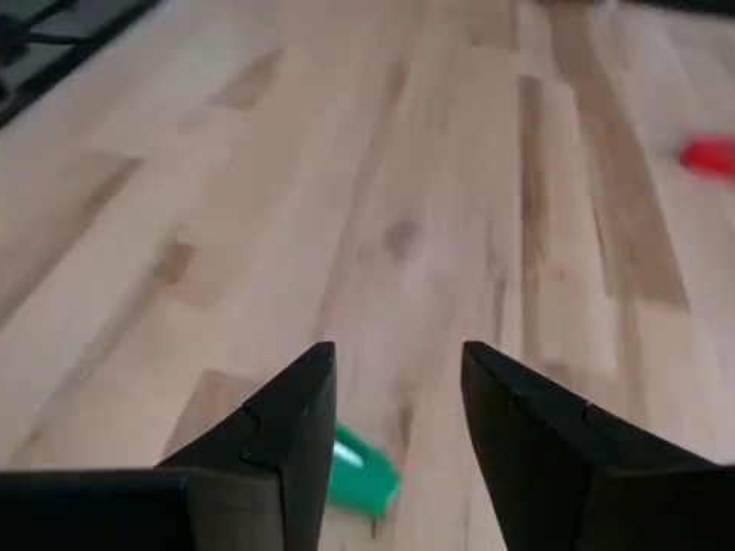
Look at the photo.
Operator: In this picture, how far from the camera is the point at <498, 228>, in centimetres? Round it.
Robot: 28 cm
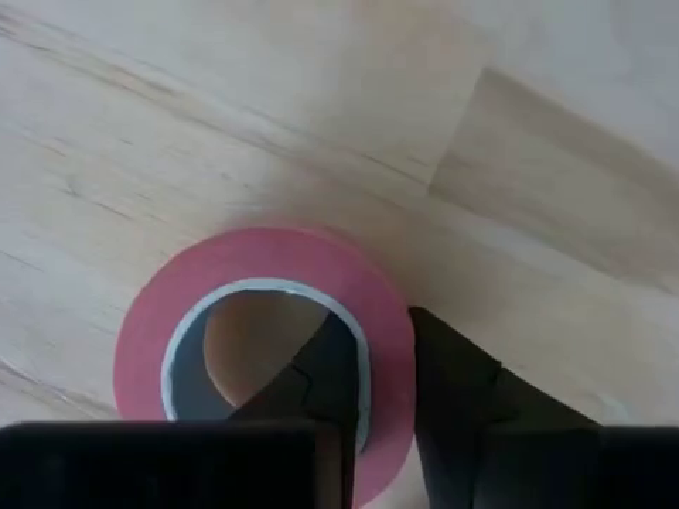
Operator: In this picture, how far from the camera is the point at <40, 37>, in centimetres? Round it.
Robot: 11 cm
